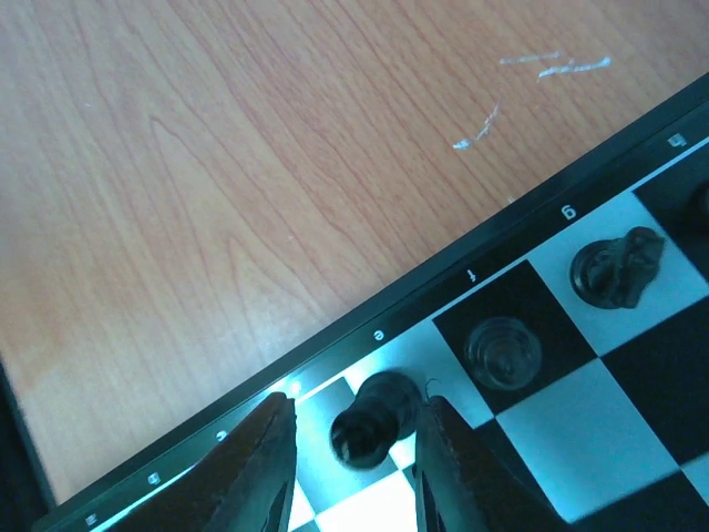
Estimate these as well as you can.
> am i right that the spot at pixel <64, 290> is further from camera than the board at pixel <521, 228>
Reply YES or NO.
YES
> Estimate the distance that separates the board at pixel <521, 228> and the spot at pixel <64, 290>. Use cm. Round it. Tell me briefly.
Roughly 19 centimeters.
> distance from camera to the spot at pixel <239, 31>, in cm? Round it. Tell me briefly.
Roughly 17 centimeters from the viewpoint.
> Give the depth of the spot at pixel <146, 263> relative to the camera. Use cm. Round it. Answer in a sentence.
The camera is 18 centimeters from the spot at pixel <146, 263>.
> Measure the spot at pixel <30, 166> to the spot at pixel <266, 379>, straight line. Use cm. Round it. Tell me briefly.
roughly 16 centimeters
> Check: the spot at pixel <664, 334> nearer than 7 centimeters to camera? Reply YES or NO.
NO
